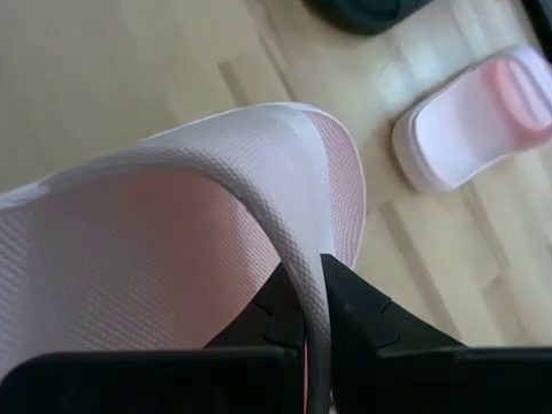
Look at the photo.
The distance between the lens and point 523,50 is 35.5 centimeters.
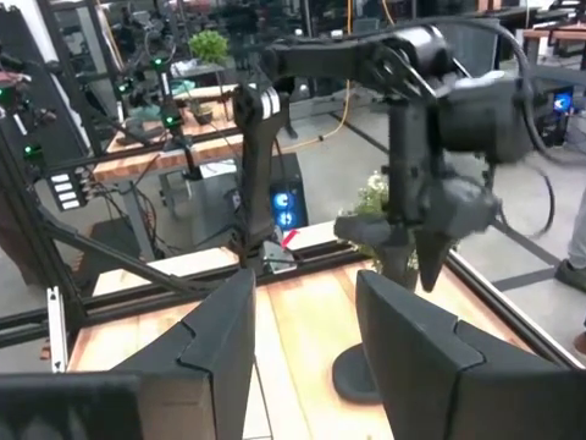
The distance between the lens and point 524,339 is 61.4 centimeters.
